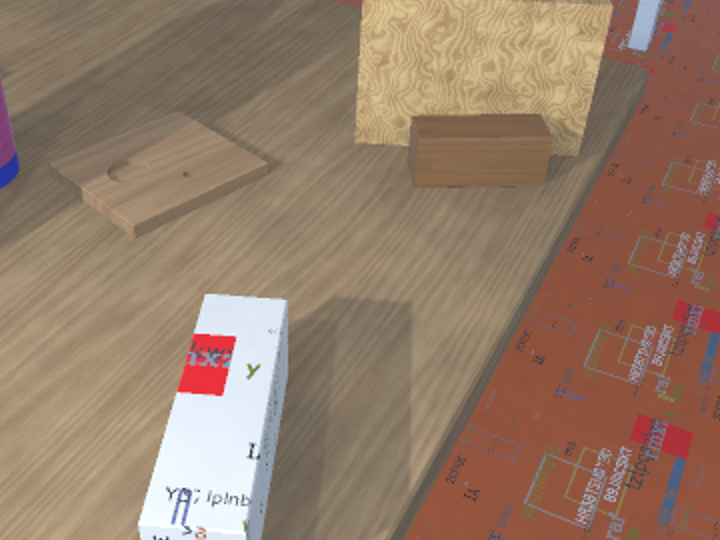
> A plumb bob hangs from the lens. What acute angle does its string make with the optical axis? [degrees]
52 deg
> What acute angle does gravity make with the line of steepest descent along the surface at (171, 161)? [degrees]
90 deg
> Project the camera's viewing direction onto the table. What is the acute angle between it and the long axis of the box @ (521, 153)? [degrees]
82 deg
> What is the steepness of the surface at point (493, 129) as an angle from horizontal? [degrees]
2 deg
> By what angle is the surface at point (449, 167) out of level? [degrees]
90 deg
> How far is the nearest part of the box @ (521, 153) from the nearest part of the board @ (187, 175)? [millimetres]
100 millimeters
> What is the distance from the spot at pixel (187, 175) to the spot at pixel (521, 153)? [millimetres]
228 millimeters
